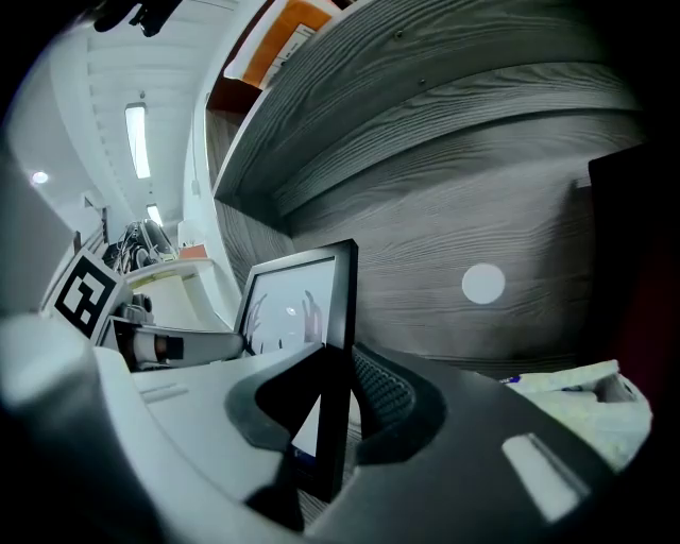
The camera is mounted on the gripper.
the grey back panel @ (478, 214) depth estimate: 13.1 centimeters.
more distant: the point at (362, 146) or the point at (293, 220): The point at (293, 220).
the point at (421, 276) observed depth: 19.1 centimeters.
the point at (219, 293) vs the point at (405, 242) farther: The point at (219, 293).
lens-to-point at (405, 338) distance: 22.9 centimeters.
